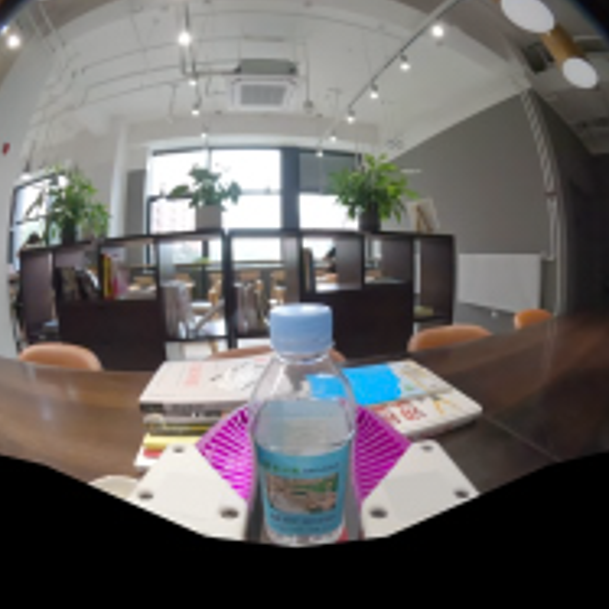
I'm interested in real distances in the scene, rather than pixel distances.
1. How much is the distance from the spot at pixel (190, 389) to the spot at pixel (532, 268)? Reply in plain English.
They're about 3.48 metres apart.
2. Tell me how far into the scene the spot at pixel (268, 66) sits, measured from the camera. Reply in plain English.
Maybe 2.41 metres.
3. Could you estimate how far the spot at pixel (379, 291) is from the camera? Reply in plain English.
Around 1.61 metres.
